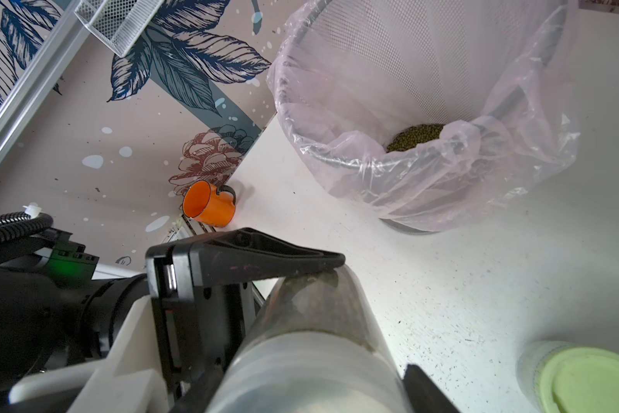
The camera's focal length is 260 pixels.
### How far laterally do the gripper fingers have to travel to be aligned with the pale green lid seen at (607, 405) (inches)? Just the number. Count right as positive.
+9.3

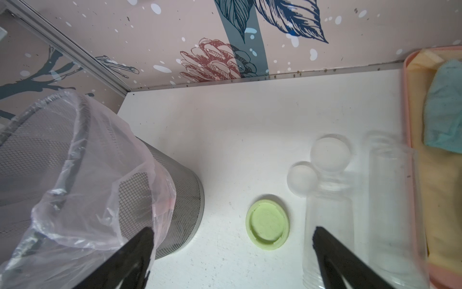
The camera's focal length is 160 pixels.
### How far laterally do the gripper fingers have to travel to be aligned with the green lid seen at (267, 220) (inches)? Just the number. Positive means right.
+2.6

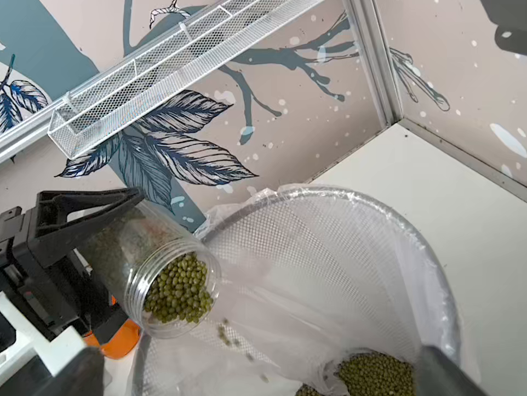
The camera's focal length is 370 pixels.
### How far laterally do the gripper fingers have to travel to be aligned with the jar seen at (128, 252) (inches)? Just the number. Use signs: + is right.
-3.5

